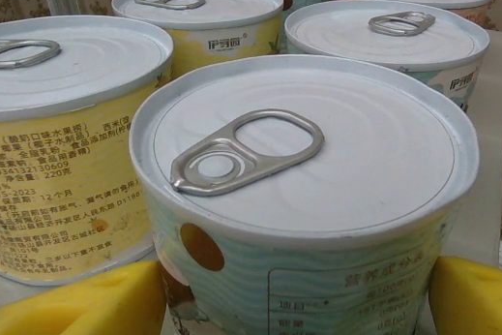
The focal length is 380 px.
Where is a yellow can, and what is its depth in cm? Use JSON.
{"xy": [65, 80], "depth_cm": 10.0}
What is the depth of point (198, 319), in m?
0.077
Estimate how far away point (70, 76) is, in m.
0.103
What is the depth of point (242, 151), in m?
0.073
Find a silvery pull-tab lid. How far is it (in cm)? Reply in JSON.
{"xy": [218, 166], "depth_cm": 6.9}
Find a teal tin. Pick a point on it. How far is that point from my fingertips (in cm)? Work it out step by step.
Where the fingertips would meet: pixel (297, 278), depth ≈ 9.3 cm
Teal tin: pixel (306, 178), depth ≈ 6.7 cm
Ahead = object depth − fingertip depth = 6.7 − 9.3 = -2.6 cm
Right of the fingertips ≈ 0.1 cm
Down from the fingertips ≈ -2.8 cm
Straight-line distance = √(ahead² + right² + down²) = √((-2.6)² + 0.1² + (-2.8)²) = 3.8 cm
